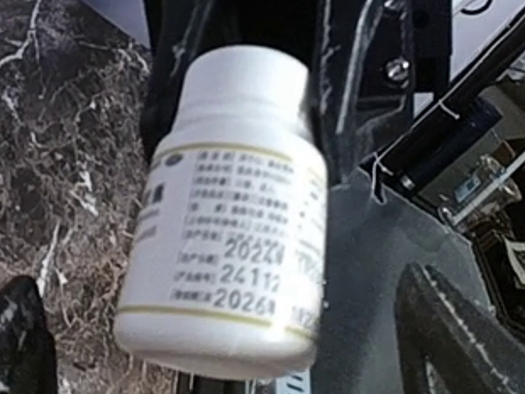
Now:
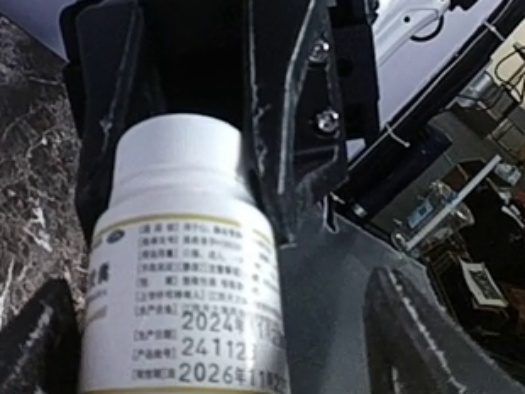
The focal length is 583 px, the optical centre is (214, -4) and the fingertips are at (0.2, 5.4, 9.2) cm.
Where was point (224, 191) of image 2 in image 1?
[284, 127]
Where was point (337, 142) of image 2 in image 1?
[405, 93]
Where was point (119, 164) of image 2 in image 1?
[186, 90]
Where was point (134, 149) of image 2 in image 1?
[202, 77]
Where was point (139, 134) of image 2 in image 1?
[209, 62]
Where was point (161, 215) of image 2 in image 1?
[219, 144]
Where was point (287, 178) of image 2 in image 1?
[347, 119]
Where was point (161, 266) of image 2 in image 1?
[213, 193]
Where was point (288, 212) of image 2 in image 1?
[345, 153]
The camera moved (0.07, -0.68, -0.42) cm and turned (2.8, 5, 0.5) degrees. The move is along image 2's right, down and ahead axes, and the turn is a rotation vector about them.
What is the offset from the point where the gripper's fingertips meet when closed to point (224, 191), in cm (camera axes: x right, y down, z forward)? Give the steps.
Match in image 1: (284, 127)
Lens distortion: too large to triangulate
Depth by eye ≈ 9.6 cm
Right of the camera ≈ 0.2 cm
Down from the camera ≈ 3.4 cm
From the fingertips = (right, down, depth) - fingertips = (0.2, 3.4, 9.6) - (0.2, 5.4, 9.2) = (0.0, -2.0, 0.4) cm
Is that point where the fingertips would close? maybe
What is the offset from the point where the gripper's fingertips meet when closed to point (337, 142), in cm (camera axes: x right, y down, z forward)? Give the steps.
Match in image 1: (405, 93)
Lens distortion: too large to triangulate
Depth by eye ≈ 15.8 cm
Right of the camera ≈ 3.5 cm
Down from the camera ≈ 4.1 cm
From the fingertips = (right, down, depth) - fingertips = (3.5, 4.1, 15.8) - (0.2, 5.4, 9.2) = (3.3, -1.3, 6.6) cm
Is that point where the fingertips would close? no
